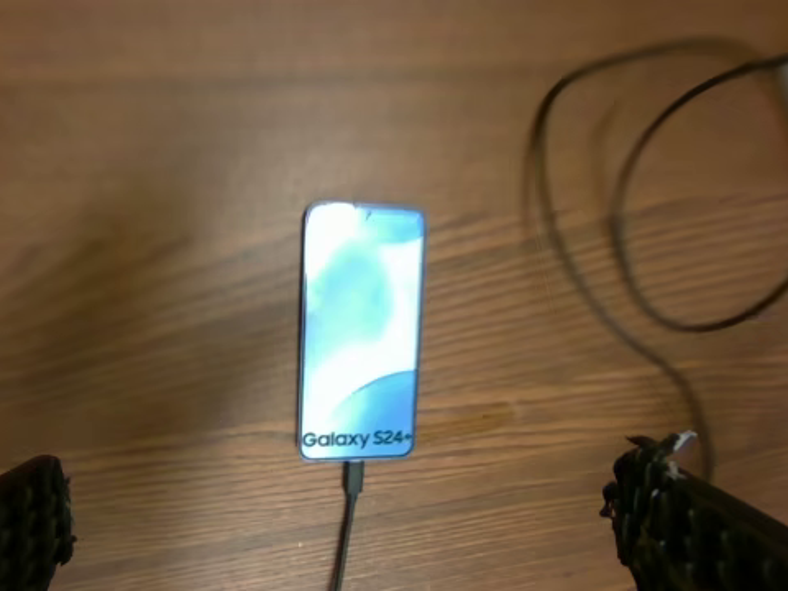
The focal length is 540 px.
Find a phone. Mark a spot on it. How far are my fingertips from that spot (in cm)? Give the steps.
Where the fingertips would meet: pixel (321, 485), depth ≈ 9.5 cm
Phone: pixel (363, 238), depth ≈ 32.5 cm
Ahead = object depth - fingertip depth = 32.5 - 9.5 = 23.0 cm
Right of the fingertips ≈ 2.3 cm
Down from the fingertips ≈ -6.9 cm
Total distance = √(ahead² + right² + down²) = √(23.0² + 2.3² + (-6.9)²) = 24.1 cm
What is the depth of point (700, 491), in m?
0.076
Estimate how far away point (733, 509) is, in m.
0.070
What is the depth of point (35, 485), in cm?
8.1
